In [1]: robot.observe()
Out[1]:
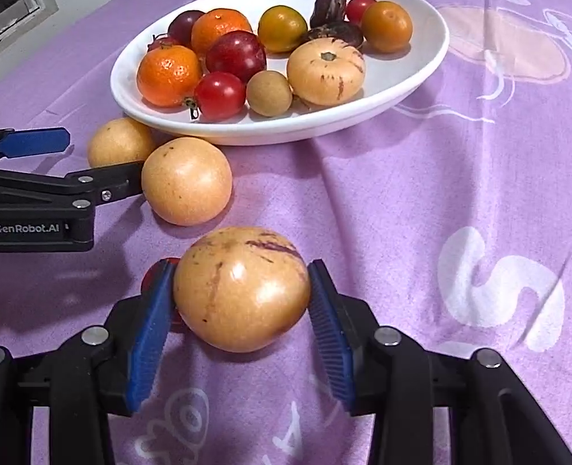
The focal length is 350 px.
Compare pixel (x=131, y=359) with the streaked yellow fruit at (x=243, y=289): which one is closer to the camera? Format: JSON {"result": "pixel (x=131, y=359)"}
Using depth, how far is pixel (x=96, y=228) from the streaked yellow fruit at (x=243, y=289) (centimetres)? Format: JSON {"result_cm": 13.2}
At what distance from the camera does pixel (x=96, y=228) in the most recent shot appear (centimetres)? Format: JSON {"result_cm": 18.6}
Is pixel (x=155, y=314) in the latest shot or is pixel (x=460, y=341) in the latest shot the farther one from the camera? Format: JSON {"result": "pixel (x=460, y=341) in the latest shot"}
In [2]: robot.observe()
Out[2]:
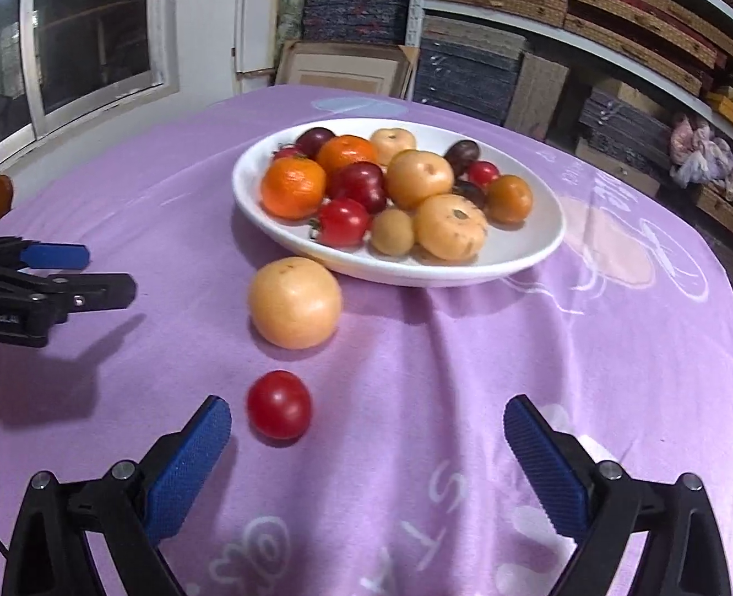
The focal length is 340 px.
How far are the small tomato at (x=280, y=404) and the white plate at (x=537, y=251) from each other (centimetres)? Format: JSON {"result_cm": 16.4}
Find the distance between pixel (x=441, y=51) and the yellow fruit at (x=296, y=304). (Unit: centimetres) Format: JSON {"result_cm": 134.8}
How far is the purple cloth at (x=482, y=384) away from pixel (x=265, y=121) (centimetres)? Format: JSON {"result_cm": 46.3}
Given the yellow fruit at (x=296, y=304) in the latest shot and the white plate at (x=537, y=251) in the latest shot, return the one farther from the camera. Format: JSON {"result": "white plate"}
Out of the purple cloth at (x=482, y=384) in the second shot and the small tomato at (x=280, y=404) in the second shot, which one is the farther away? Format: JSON {"result": "purple cloth"}
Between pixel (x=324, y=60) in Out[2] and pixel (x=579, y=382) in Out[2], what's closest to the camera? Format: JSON {"result": "pixel (x=579, y=382) in Out[2]"}
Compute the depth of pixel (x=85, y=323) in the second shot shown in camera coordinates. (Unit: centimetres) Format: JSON {"result_cm": 16.4}
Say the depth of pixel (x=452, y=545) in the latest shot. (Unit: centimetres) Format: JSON {"result_cm": 10.6}
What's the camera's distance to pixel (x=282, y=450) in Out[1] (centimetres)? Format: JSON {"result_cm": 11.4}
